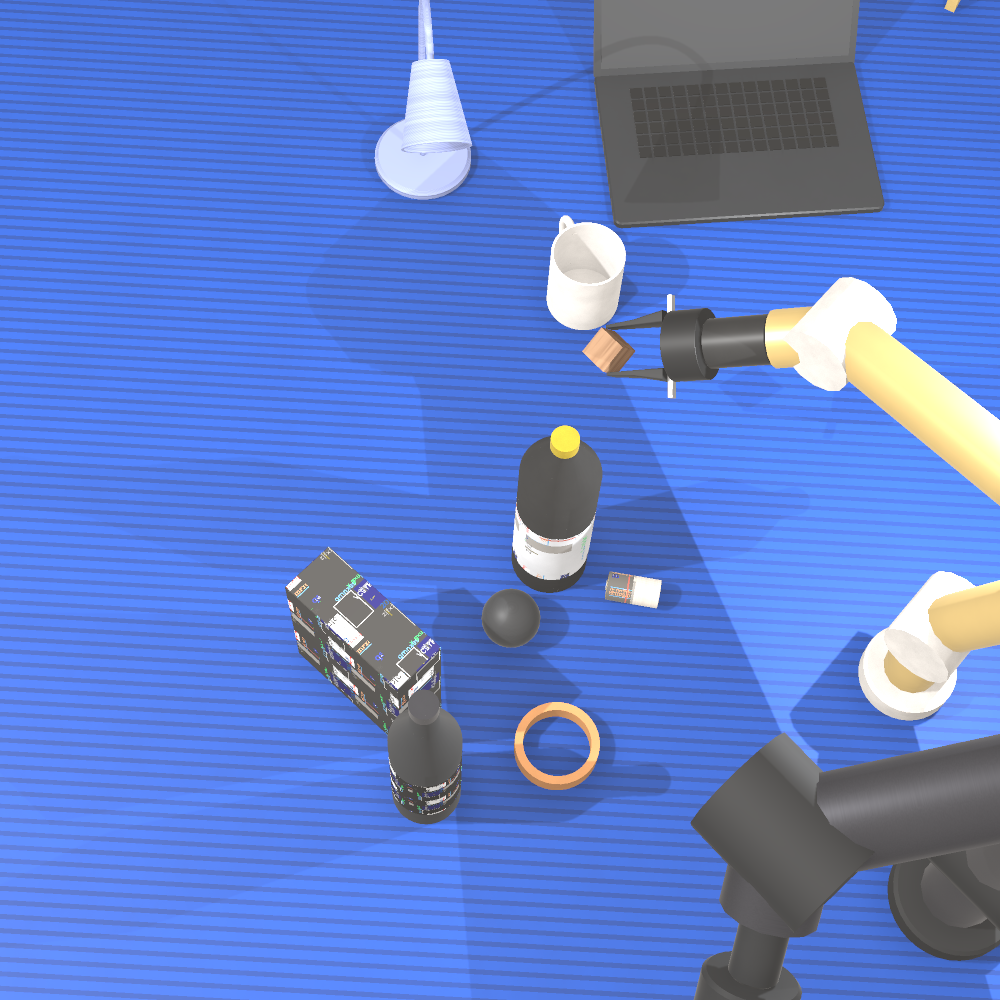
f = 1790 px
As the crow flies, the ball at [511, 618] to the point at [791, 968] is 0.48 m.
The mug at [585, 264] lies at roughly 2.25 m from the camera.
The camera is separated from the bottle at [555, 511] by 1.87 m.
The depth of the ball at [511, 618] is 1.99 m.
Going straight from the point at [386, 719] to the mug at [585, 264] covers 0.66 m.
